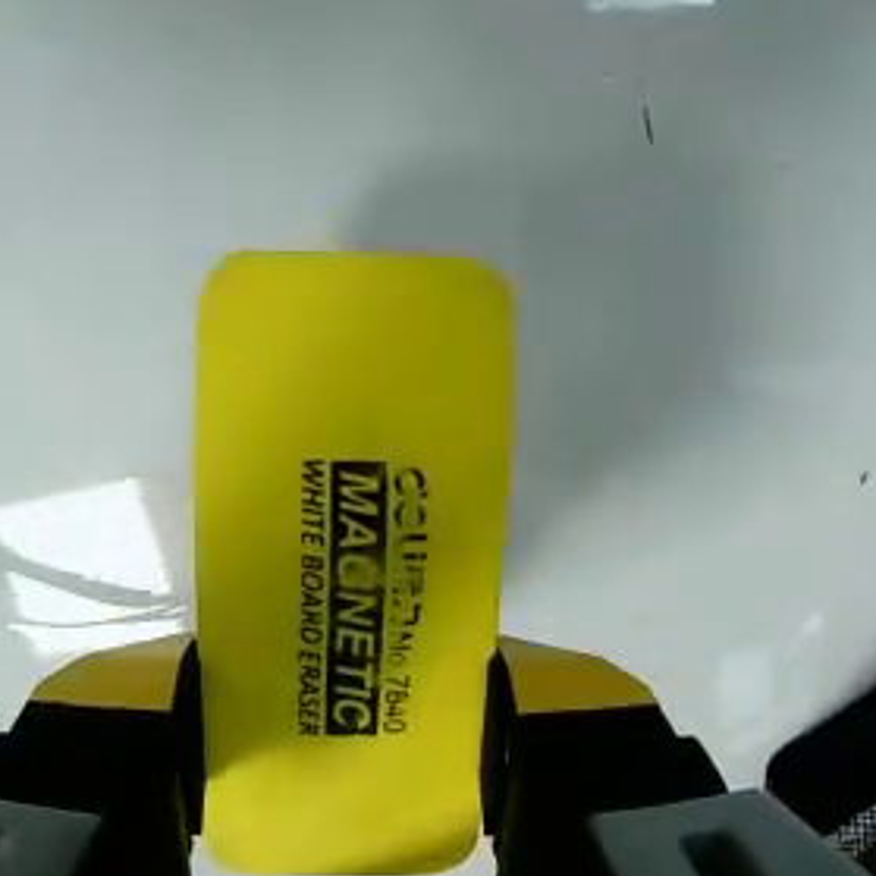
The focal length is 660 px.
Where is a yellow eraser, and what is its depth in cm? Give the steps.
Position in the image: (359, 375)
Opposite edges: (196, 563), (500, 563)
Size in the image = 500 - 196 = 304 px
Real size ≈ 4.4 cm
Depth = focal length * real size / size in the image = 660 * 4.4 / 304 = 9.6 cm
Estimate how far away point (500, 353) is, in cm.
9.3
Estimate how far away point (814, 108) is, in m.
0.177
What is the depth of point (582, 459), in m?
0.179
